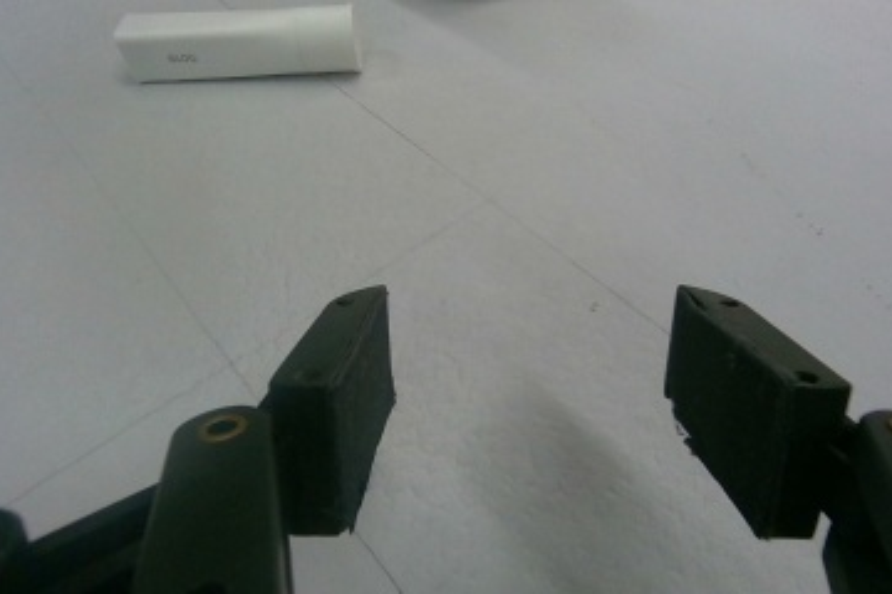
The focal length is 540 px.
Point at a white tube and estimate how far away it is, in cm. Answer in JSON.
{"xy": [179, 45], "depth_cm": 20.1}
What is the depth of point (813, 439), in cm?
6.8
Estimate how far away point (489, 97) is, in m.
0.21
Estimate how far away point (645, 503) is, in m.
0.12
